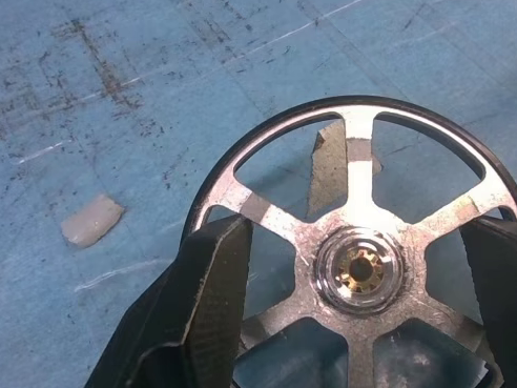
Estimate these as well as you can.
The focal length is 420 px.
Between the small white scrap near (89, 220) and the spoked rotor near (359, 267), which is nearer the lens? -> That would be the spoked rotor.
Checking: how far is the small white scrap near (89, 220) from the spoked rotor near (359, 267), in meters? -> It's about 0.086 m.
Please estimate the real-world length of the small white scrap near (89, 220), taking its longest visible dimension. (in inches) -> That's around 0.7 in.
